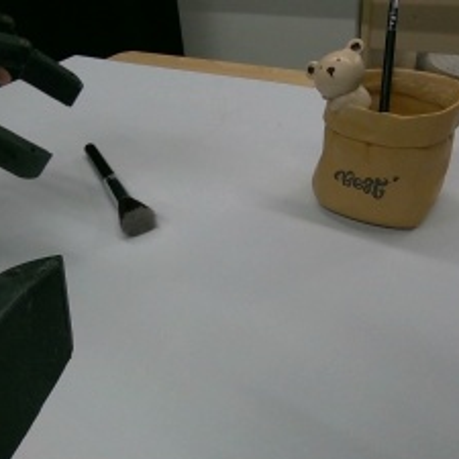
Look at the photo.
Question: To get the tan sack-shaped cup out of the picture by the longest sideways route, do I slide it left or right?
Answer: left

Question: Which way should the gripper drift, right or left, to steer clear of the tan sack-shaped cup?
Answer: left

